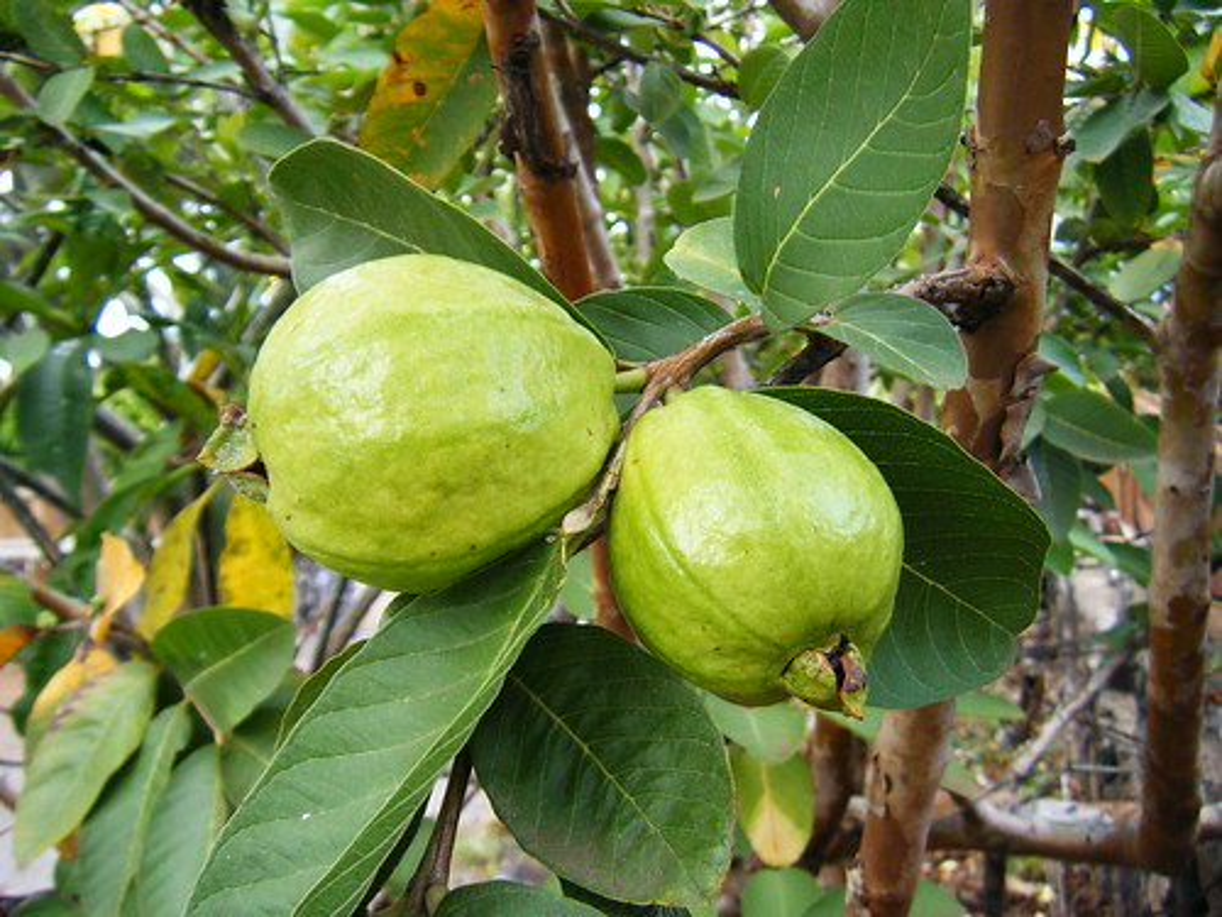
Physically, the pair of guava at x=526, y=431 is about 11.9 centimeters in length.
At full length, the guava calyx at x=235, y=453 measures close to 1.9 centimeters.
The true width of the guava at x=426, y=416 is 6.3 centimeters.
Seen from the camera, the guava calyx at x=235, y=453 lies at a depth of 25.1 centimeters.
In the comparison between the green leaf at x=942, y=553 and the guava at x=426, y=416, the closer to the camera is the guava.
